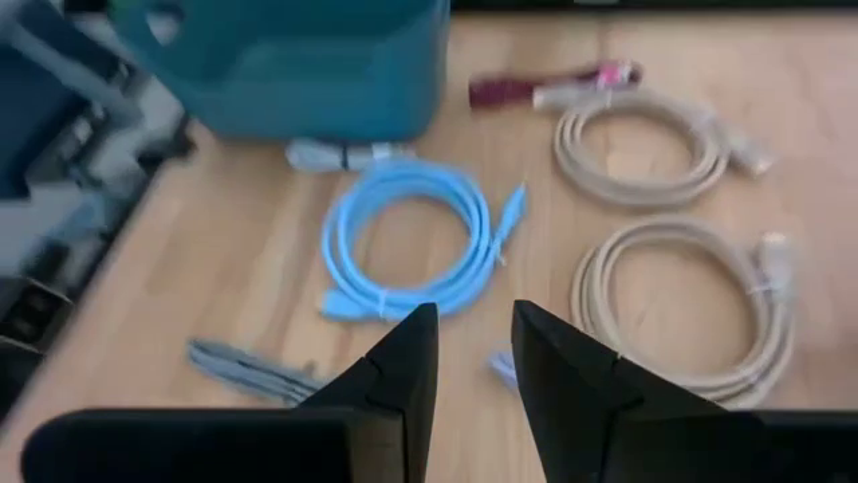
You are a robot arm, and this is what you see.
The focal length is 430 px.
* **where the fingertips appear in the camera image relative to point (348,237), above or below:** below
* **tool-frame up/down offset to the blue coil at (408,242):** down by 2.6 inches
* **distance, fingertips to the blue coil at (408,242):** 9.7 inches
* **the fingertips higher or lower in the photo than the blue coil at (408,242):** lower
